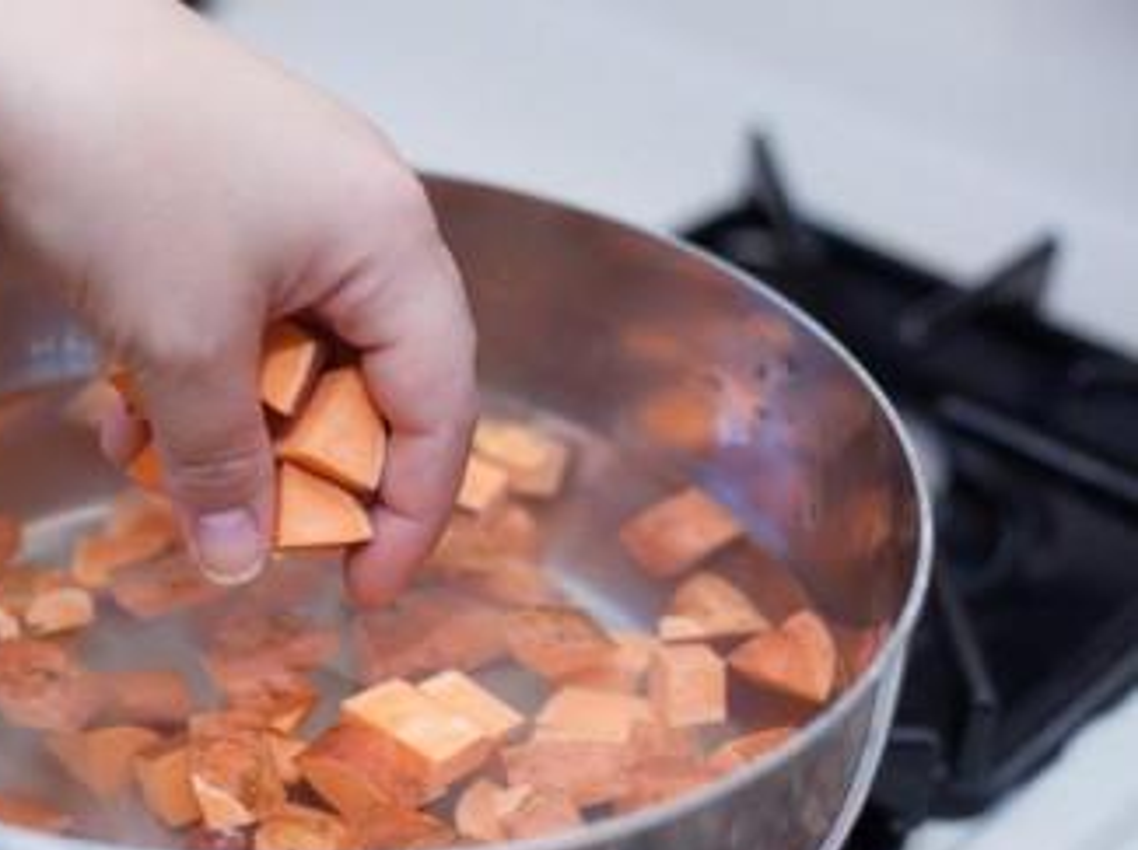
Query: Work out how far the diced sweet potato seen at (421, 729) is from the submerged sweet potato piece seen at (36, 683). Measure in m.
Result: Looks like 0.085 m.
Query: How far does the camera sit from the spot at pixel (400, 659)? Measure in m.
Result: Roughly 0.703 m.
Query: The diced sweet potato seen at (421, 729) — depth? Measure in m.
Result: About 0.648 m from the camera.
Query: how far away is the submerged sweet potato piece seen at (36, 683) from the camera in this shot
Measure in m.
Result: 0.683 m or so.
